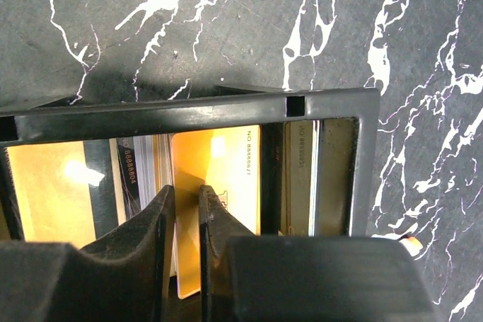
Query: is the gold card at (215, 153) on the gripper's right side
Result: Yes.
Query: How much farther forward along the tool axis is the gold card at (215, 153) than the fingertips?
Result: About 7 mm.
